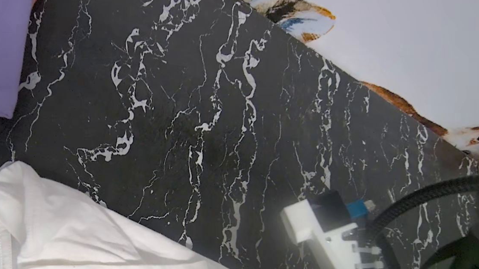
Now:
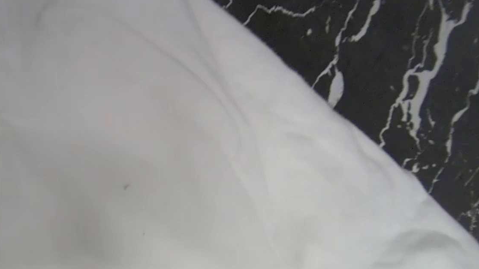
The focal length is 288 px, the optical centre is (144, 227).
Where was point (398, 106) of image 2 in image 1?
[224, 245]
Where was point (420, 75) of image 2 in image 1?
[230, 229]
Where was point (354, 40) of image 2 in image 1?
[192, 221]
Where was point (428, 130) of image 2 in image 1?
[244, 253]
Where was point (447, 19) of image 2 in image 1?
[235, 202]
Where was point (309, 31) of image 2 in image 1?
[168, 223]
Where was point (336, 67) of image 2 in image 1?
[186, 235]
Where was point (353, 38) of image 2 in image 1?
[190, 221]
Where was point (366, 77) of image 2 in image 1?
[203, 236]
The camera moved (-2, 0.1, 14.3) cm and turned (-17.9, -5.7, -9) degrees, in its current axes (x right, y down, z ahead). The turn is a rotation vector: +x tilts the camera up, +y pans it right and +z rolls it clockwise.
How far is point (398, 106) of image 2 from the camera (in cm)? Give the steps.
Same point in image 1: (224, 245)
Lens distortion: small, but non-square pixels can throw off triangulation
Depth by eye ≈ 16.3 cm
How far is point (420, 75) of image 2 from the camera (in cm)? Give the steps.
Same point in image 1: (230, 229)
Lens distortion: small, but non-square pixels can throw off triangulation
Depth by eye ≈ 16.3 cm
